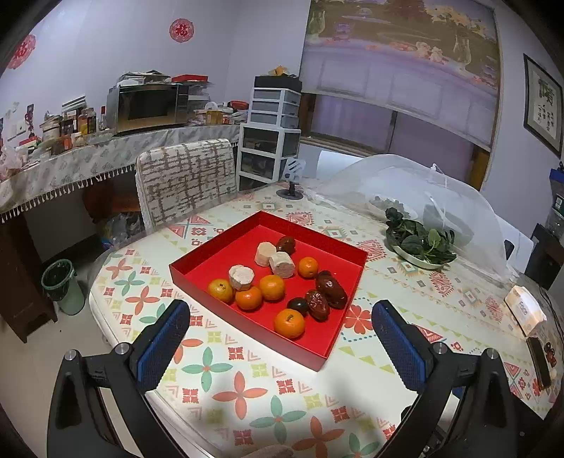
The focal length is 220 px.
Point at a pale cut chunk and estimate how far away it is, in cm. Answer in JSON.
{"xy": [265, 250], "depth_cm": 34.6}
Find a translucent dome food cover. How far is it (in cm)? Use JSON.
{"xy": [376, 183], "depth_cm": 61.1}
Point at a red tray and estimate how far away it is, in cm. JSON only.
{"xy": [210, 261], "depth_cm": 34.0}
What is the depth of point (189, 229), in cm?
41.7
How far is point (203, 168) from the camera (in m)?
0.687
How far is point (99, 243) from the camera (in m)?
1.170
